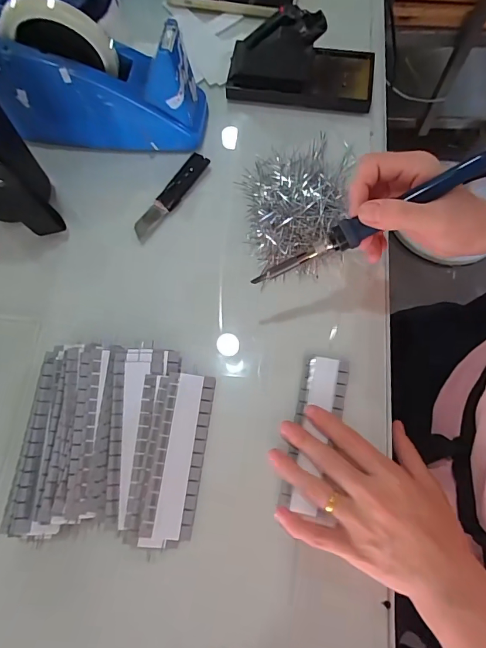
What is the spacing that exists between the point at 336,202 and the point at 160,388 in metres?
0.24

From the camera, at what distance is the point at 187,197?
0.41m

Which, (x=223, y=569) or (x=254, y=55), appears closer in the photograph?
(x=223, y=569)

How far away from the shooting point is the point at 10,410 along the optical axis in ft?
1.18

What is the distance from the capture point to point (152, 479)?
323 millimetres

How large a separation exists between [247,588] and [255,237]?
294 millimetres

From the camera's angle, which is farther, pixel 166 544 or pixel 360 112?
pixel 360 112

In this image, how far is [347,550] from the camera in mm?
286

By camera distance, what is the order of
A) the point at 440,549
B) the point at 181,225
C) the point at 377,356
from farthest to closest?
the point at 181,225, the point at 377,356, the point at 440,549

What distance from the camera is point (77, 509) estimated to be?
0.31m

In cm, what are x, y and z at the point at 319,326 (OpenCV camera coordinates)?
(7.2, 0.2, 37.0)

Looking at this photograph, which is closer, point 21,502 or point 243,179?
point 21,502

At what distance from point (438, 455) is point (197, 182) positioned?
0.35 meters

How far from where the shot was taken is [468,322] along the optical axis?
42.5 centimetres

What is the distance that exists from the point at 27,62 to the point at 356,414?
0.43m

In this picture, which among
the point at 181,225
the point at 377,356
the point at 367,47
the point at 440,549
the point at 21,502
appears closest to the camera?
the point at 440,549

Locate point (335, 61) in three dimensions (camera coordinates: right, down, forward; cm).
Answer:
(10.5, -29.8, 44.5)

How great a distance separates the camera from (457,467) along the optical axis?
1.180 feet

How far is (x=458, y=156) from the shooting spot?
1.33 metres

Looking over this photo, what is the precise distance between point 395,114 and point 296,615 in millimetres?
1326

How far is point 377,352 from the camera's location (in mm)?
362

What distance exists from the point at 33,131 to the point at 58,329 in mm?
219

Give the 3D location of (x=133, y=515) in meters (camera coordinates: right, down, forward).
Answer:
(-0.082, 0.144, 0.314)
